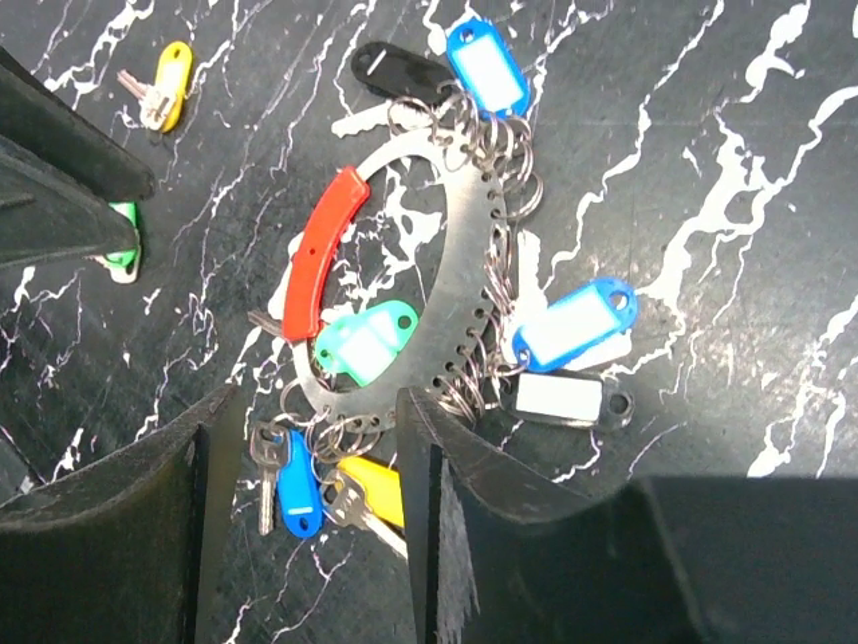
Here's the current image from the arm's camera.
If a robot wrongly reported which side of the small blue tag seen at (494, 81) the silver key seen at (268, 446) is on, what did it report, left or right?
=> right
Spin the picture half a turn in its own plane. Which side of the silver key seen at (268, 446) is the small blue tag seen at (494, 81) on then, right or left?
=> left
